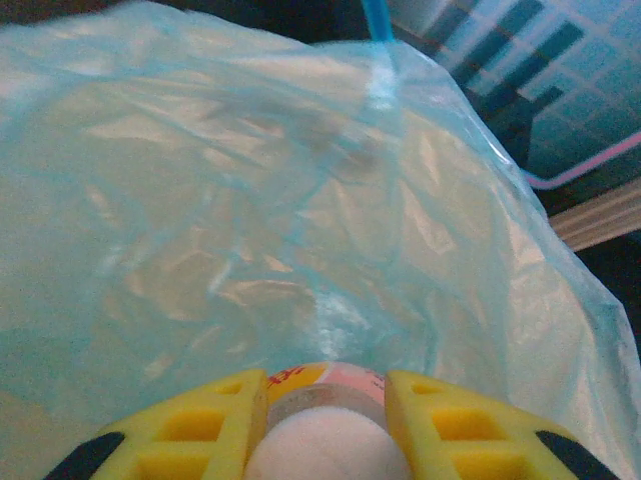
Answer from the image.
Operator: What's the range from the camera to the surface at [255, 392]? (Unit: cm)
Robot: approximately 7.7 centimetres
Operator: what is distance between the surface at [508, 138] and the surface at [255, 392]
(Unit: cm)
Robot: approximately 41.1 centimetres
Operator: Who is nearer to the camera, the surface at [390, 398] or the surface at [508, 138]?
Robot: the surface at [390, 398]
Operator: For my depth test, please say which of the surface at [319, 29] and the surface at [542, 185] is the farther object.
Robot: the surface at [542, 185]
Operator: From the camera, how far is the surface at [539, 71]? (Unit: cm)
Robot: approximately 33.3 centimetres
Operator: Could you estimate how far the surface at [564, 176] is from the camera? (Unit: cm)
Robot: approximately 44.5 centimetres
